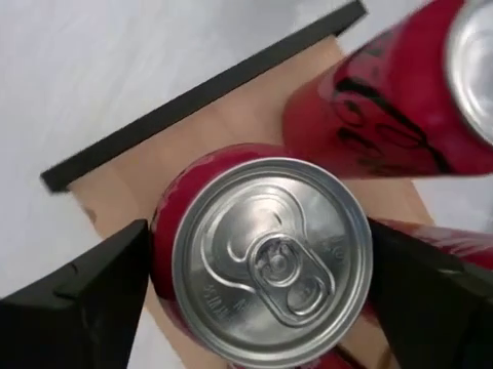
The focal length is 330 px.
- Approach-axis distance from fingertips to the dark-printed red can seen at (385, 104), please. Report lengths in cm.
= 3.0
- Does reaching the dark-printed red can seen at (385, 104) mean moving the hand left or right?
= right
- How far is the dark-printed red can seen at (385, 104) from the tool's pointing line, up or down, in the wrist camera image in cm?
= 4.1 up
